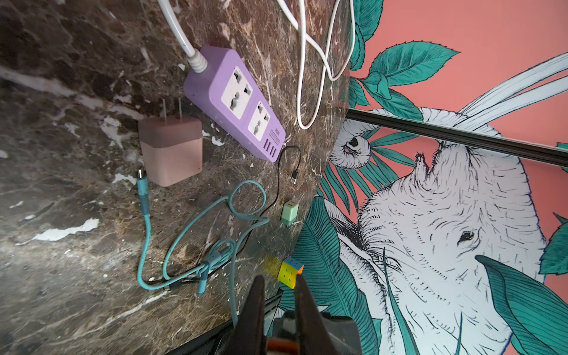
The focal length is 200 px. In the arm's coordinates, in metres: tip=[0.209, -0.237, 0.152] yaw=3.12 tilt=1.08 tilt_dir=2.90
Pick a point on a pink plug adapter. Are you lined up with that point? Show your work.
Pink plug adapter: at (170, 137)
Where the gripper would land if it went straight down: (115, 186)
Error right in the picture: about 0.037 m
Error up in the picture: about 0.028 m
Picture right, in the arm's axes = (cos(yaw), sin(yaw)) = (cos(3.12), sin(3.12)) = (-1.000, 0.022)
Picture up, in the arm's axes = (-sin(yaw), cos(yaw)) = (-0.022, -1.000)
Move = error right * picture right + error up * picture up = 0.037 * (-1.000, 0.022) + 0.028 * (-0.022, -1.000) = (-0.038, -0.027) m
Goal = tip + move = (0.209, -0.237) + (-0.038, -0.027) = (0.171, -0.264) m
Length of the move = sqrt((-0.038)^2 + (-0.027)^2) = 0.047 m
Lined up (within 0.02 m)? 0.047 >= 0.02, so no
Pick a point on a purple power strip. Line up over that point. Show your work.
Purple power strip: at (204, 85)
Where the gripper would land if it went straight down: (115, 186)
Error right in the picture: about 0.080 m
Error up in the picture: about 0.051 m
Picture right, in the arm's axes = (cos(yaw), sin(yaw)) = (cos(3.12), sin(3.12)) = (-1.000, 0.022)
Picture up, in the arm's axes = (-sin(yaw), cos(yaw)) = (-0.022, -1.000)
Move = error right * picture right + error up * picture up = 0.080 * (-1.000, 0.022) + 0.051 * (-0.022, -1.000) = (-0.081, -0.049) m
Goal = tip + move = (0.209, -0.237) + (-0.081, -0.049) = (0.128, -0.286) m
Length of the move = sqrt((-0.081)^2 + (-0.049)^2) = 0.095 m
Already lined up (within 0.02 m)? 0.095 >= 0.02, so no
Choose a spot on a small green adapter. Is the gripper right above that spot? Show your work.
Small green adapter: at (288, 216)
Where the gripper would land if it went straight down: (115, 186)
Error right in the picture: about 0.247 m
Error up in the picture: about -0.270 m
Picture right, in the arm's axes = (cos(yaw), sin(yaw)) = (cos(3.12), sin(3.12)) = (-1.000, 0.022)
Picture up, in the arm's axes = (-sin(yaw), cos(yaw)) = (-0.022, -1.000)
Move = error right * picture right + error up * picture up = 0.247 * (-1.000, 0.022) + (-0.270) * (-0.022, -1.000) = (-0.241, 0.275) m
Goal = tip + move = (0.209, -0.237) + (-0.241, 0.275) = (-0.032, 0.038) m
Length of the move = sqrt((-0.241)^2 + 0.275^2) = 0.366 m
Lined up (within 0.02 m)? 0.366 >= 0.02, so no
